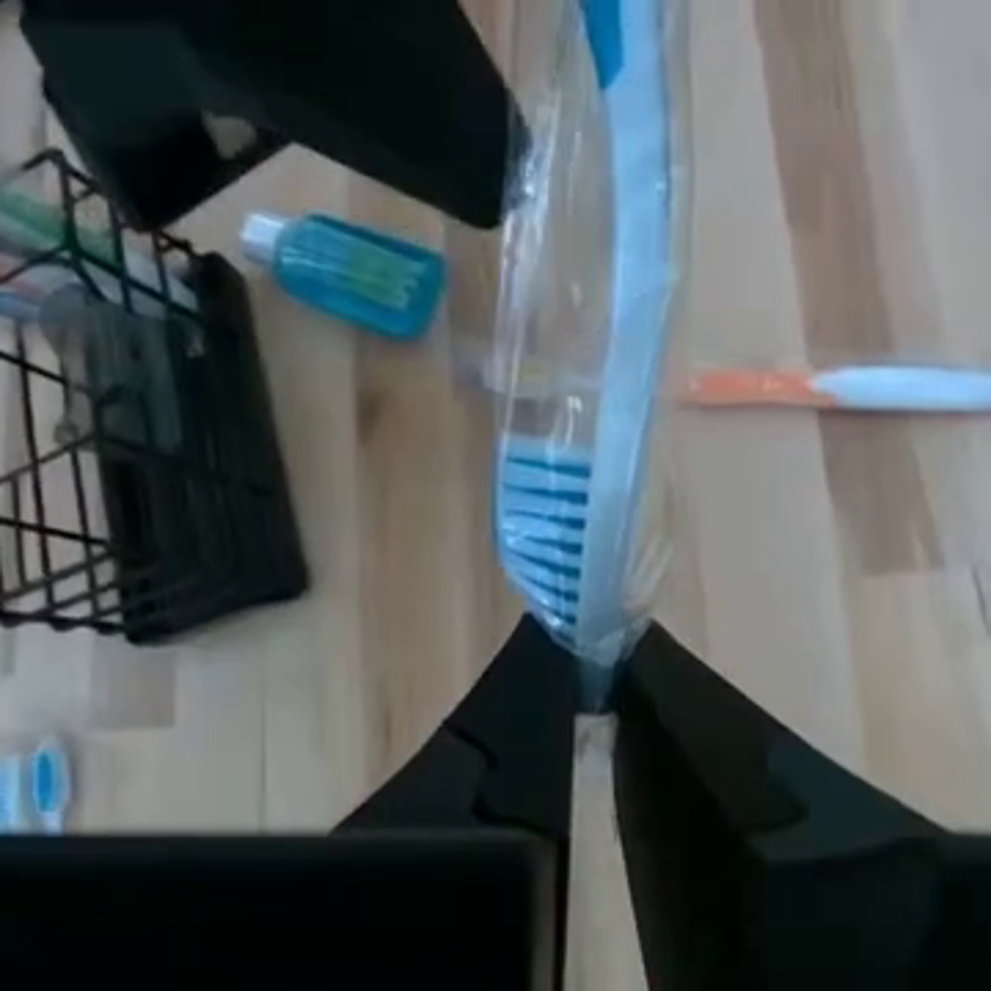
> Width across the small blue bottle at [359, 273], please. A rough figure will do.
0.04 meters
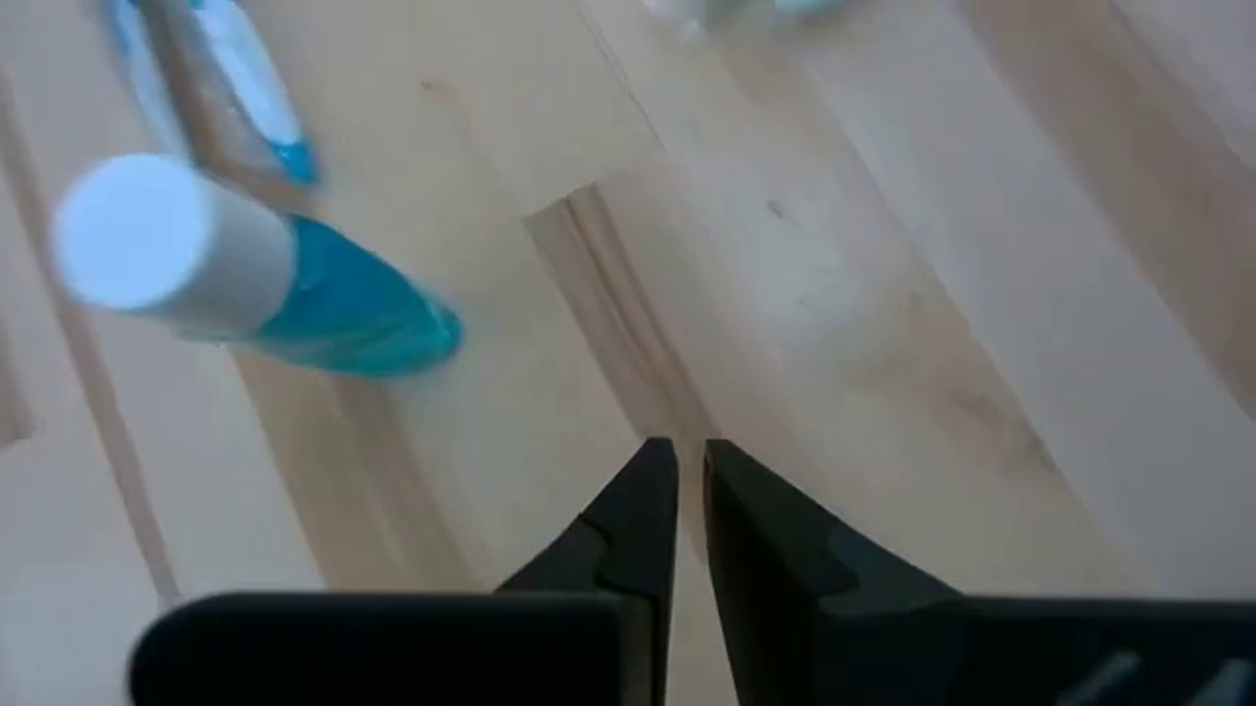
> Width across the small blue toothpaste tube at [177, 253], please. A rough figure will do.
0.02 meters
